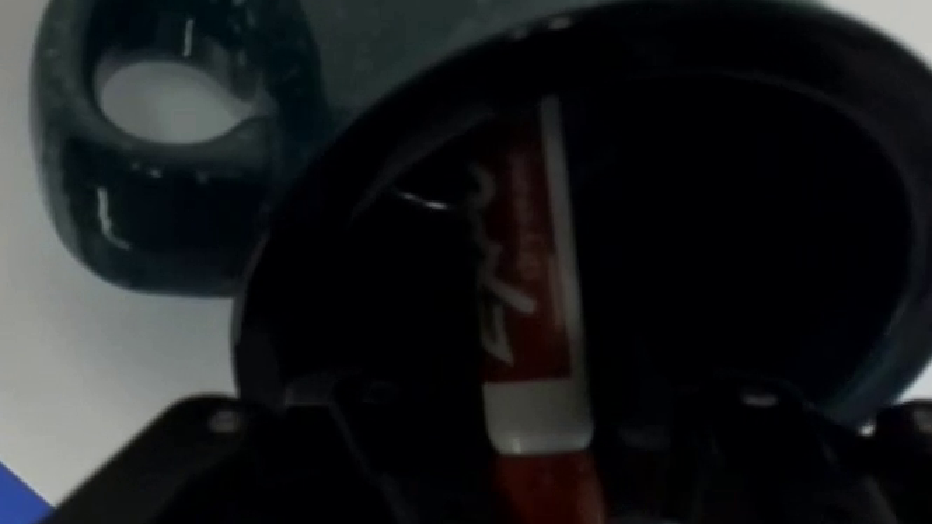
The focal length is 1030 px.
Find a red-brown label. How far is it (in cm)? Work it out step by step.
Position in the image: (523, 334)
Endpoints: (478, 251), (555, 244)
Apparent size = sqrt((555 - 478)**2 + (251 - 244)**2) = 77 px
True size ~ 1.2 cm
Distance from the camera = focal length * true size / apparent size = 1030 * 1.2 / 77 = 16.1 cm
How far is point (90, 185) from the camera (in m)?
0.14
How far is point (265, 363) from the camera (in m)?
0.14
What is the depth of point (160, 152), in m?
0.14
